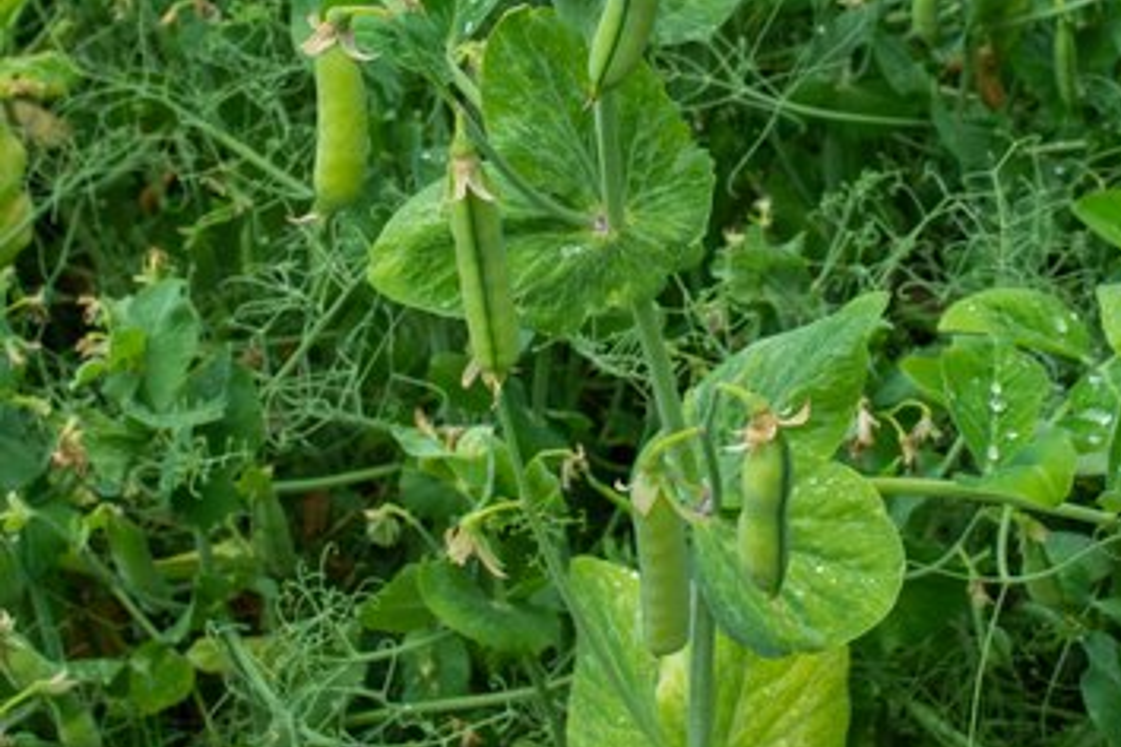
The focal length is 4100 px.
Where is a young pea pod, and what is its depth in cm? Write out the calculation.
Location: (482, 264)
Endpoints: (460, 121), (498, 378)
Size in the image = sqrt((498 - 460)^2 + (378 - 121)^2) = 260 px
Actual size ≈ 6.1 cm
Distance from the camera = focal length * actual size / size in the image = 4100 * 6.1 / 260 = 96.2 cm
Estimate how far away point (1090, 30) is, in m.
1.324
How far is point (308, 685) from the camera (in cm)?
114.8
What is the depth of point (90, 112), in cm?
138.7
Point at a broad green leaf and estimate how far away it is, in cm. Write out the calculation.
Location: (562, 175)
Endpoints: (416, 308), (666, 96)
Size in the image = sqrt((666 - 416)^2 + (308 - 96)^2) = 328 px
Actual size ≈ 8.0 cm
Distance from the camera = focal length * actual size / size in the image = 4100 * 8.0 / 328 = 100.0 cm
